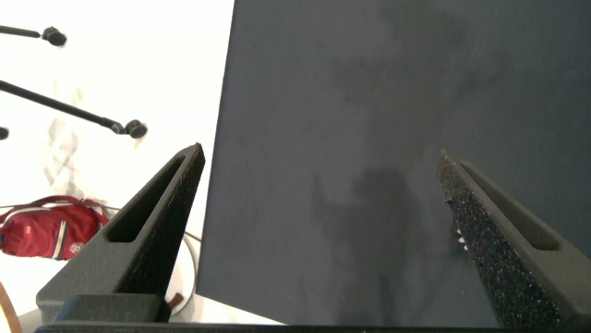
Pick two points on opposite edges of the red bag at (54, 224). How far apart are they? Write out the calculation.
Physical size: about 30.7 cm
Endpoints: (54, 196), (54, 258)
Size in the image = 258 - 196 = 62 px
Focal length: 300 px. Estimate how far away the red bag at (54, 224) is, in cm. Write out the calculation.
Depth = focal length * physical size / size in the image = 300 * 30.7 / 62 = 148.5 cm
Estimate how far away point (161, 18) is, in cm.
136.8
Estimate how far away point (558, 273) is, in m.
0.071
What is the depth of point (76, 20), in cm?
153.8
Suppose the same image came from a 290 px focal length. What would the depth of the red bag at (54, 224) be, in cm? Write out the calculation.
Depth = focal length * physical size / size in the image = 290 * 30.7 / 62 = 143.6 cm
